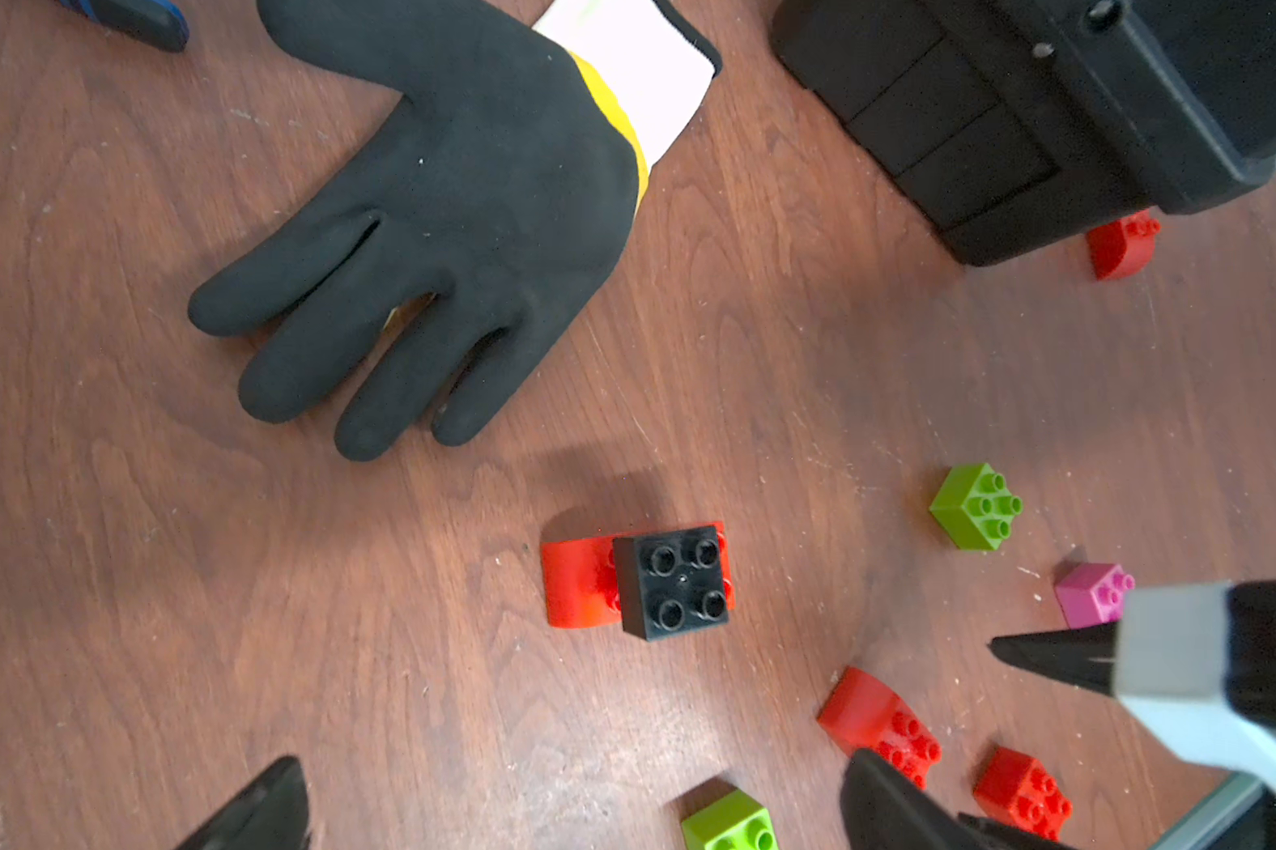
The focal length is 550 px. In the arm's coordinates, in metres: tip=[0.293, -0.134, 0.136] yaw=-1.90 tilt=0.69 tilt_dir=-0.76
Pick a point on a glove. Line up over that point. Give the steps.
Glove: at (470, 215)
Where the gripper would land: (475, 648)
Offset right in the picture ≈ -0.009 m
Offset up in the picture ≈ 0.157 m
Picture right, in the arm's axes = (cos(yaw), sin(yaw)) = (cos(-1.90), sin(-1.90)) = (-0.323, -0.946)
Picture up, in the arm's axes = (-sin(yaw), cos(yaw)) = (0.946, -0.323)
Move = offset right × picture right + offset up × picture up = -0.009 × (-0.323, -0.946) + 0.157 × (0.946, -0.323) = (0.151, -0.042) m
New position = tip + move = (0.293, -0.134) + (0.151, -0.042) = (0.444, -0.176) m
Length of the move = √(0.151² + (-0.042)²) = 0.157 m
Lined up before the move (within 0.02 m)? 0.157 ≥ 0.02, so no
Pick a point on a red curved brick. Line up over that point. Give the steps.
Red curved brick: at (576, 582)
Where the gripper would land: (475, 648)
Offset right in the picture ≈ 0.035 m
Offset up in the picture ≈ 0.024 m
Picture right, in the arm's axes = (cos(yaw), sin(yaw)) = (cos(-1.90), sin(-1.90)) = (-0.323, -0.946)
Picture up, in the arm's axes = (-sin(yaw), cos(yaw)) = (0.946, -0.323)
Move = offset right × picture right + offset up × picture up = 0.035 × (-0.323, -0.946) + 0.024 × (0.946, -0.323) = (0.011, -0.041) m
New position = tip + move = (0.293, -0.134) + (0.011, -0.041) = (0.304, -0.175) m
Length of the move = √(0.011² + (-0.041)²) = 0.042 m
Lined up before the move (within 0.02 m)? 0.042 ≥ 0.02, so no
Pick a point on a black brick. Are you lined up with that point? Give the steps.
Black brick: at (671, 582)
Where the gripper would land: (475, 648)
Offset right in the picture ≈ 0.055 m
Offset up in the picture ≈ 0.026 m
Picture right, in the arm's axes = (cos(yaw), sin(yaw)) = (cos(-1.90), sin(-1.90)) = (-0.323, -0.946)
Picture up, in the arm's axes = (-sin(yaw), cos(yaw)) = (0.946, -0.323)
Move = offset right × picture right + offset up × picture up = 0.055 × (-0.323, -0.946) + 0.026 × (0.946, -0.323) = (0.007, -0.060) m
New position = tip + move = (0.293, -0.134) + (0.007, -0.060) = (0.300, -0.194) m
Length of the move = √(0.007² + (-0.060)²) = 0.060 m
Lined up (within 0.02 m)? 0.060 ≥ 0.02, so no
